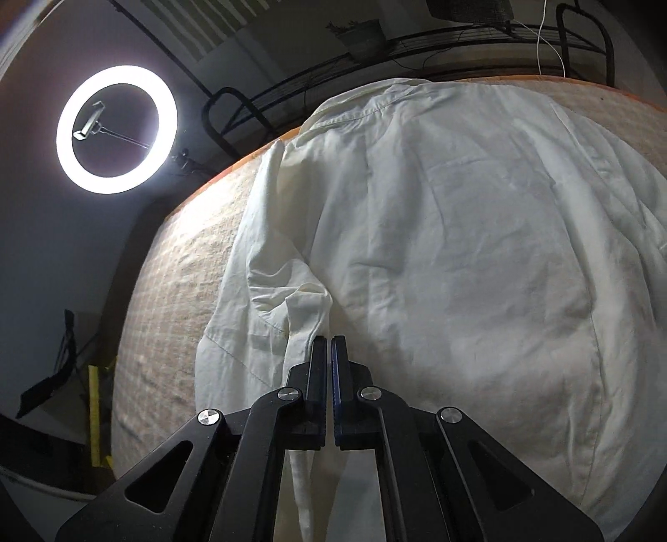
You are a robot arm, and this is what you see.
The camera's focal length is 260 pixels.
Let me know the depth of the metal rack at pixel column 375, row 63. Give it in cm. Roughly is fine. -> 56 cm
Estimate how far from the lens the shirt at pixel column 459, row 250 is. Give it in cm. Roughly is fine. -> 12 cm
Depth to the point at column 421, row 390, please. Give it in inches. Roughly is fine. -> 4 in
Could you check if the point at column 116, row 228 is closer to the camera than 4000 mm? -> Yes
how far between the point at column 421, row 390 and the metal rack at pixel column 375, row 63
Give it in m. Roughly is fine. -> 0.83 m
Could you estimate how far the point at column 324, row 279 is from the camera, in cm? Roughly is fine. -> 15 cm
